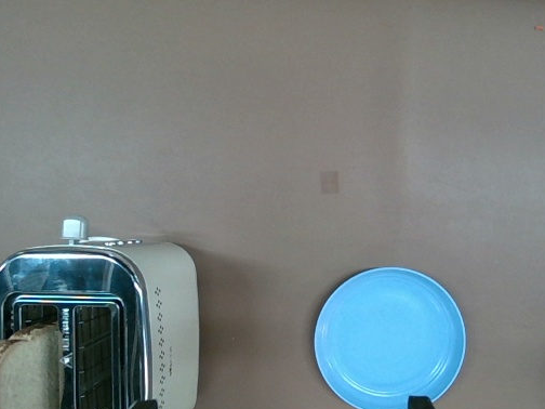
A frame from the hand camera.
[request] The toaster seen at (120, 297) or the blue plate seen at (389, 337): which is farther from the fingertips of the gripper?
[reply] The blue plate
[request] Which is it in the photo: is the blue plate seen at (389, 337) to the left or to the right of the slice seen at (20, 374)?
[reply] Right
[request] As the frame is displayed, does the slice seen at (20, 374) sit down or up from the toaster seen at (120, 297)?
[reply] Down
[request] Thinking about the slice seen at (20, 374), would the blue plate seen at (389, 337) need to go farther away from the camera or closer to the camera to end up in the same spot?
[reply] Closer
